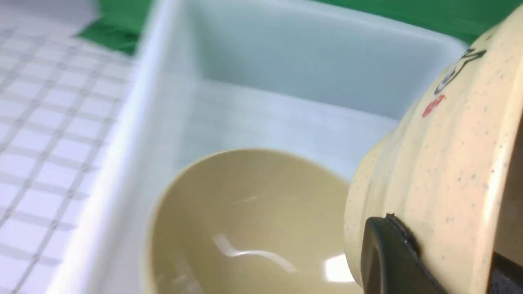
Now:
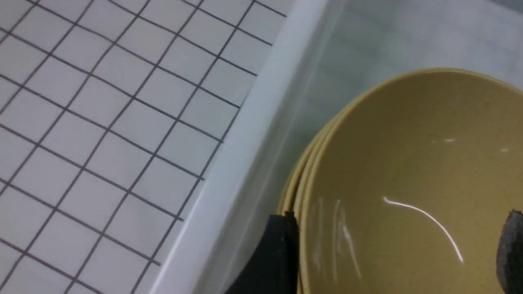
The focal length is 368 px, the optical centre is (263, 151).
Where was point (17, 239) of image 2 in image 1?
out of view
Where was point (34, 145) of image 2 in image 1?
out of view
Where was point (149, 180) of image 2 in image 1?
[33, 280]
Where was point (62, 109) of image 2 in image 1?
out of view
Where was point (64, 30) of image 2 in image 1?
out of view
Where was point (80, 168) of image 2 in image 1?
out of view
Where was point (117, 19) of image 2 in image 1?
out of view
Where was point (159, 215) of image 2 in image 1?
out of view
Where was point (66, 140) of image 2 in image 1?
out of view
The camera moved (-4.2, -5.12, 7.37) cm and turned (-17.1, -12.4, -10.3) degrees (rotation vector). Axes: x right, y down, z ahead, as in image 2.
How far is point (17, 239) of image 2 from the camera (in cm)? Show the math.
Match in image 1: out of view, so can't triangulate
Depth ≈ 30.4 cm
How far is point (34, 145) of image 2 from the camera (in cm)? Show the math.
Match in image 1: out of view, so can't triangulate
Depth ≈ 33.2 cm
